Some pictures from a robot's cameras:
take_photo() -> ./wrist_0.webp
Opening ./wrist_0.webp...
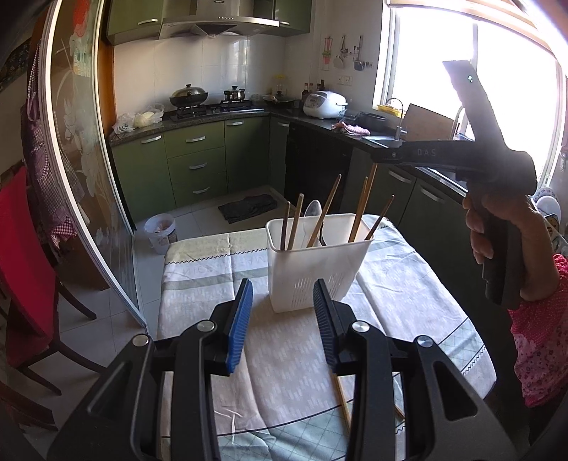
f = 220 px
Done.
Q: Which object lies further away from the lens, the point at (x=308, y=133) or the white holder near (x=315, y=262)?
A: point at (x=308, y=133)
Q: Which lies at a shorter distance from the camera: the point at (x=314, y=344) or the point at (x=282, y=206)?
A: point at (x=314, y=344)
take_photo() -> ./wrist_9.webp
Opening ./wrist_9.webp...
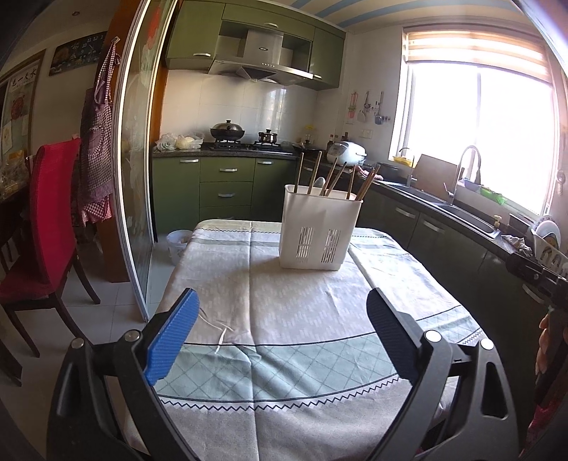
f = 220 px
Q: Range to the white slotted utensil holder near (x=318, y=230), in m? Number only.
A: 0.41
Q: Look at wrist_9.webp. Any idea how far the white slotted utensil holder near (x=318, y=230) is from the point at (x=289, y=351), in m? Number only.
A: 0.23
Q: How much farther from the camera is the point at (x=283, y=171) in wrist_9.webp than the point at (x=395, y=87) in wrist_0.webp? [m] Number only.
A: 0.71
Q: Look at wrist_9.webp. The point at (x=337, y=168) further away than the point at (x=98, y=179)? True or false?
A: True
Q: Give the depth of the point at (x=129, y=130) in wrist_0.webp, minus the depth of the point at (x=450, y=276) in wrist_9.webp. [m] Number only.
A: 0.45
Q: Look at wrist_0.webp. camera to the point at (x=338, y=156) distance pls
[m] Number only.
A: 1.19
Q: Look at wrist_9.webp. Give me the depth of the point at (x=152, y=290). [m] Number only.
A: 1.21
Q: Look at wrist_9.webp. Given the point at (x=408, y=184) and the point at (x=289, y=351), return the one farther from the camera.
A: point at (x=408, y=184)
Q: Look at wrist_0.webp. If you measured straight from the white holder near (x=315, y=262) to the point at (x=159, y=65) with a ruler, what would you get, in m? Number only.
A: 2.12
